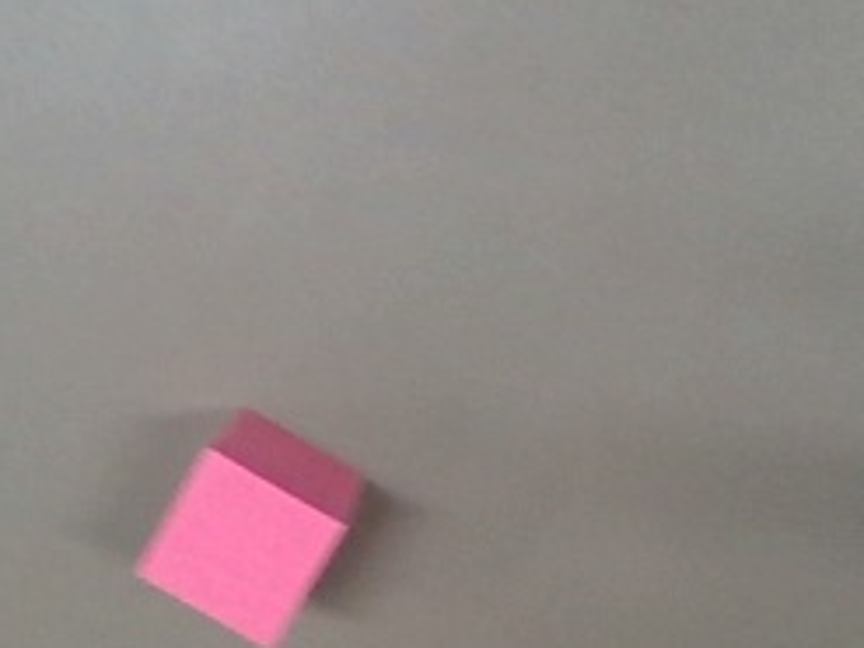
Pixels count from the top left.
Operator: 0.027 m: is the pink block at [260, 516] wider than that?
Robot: yes
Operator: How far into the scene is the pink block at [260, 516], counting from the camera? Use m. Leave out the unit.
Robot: 0.51
